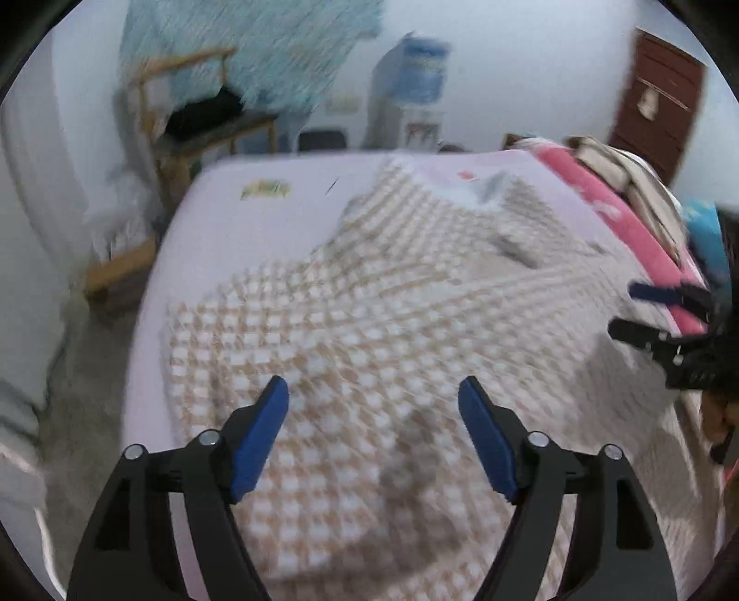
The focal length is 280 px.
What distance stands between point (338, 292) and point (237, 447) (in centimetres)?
12.5

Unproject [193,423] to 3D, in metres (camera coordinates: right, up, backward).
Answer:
(-0.085, -0.054, -0.111)

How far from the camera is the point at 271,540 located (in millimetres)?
82

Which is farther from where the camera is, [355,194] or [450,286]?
[355,194]

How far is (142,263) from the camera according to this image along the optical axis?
60.0 centimetres

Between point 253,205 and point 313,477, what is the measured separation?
26.1cm

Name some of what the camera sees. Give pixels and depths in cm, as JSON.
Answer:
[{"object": "lilac bed", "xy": [277, 176], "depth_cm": 30.8}]

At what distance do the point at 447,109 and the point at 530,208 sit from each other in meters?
1.392

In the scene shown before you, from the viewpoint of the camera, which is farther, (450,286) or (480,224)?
(480,224)

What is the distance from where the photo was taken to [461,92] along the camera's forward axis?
3.752 feet

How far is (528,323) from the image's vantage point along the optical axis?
0.546 ft

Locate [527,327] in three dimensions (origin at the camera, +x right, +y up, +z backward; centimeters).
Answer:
(10.3, -1.1, -16.4)

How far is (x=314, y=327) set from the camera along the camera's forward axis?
0.164m

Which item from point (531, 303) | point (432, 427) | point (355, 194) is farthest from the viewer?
point (355, 194)

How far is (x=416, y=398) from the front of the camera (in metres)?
0.136

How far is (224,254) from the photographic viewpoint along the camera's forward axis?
221mm

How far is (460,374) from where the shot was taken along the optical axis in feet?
0.476

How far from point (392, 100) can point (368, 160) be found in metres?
1.188
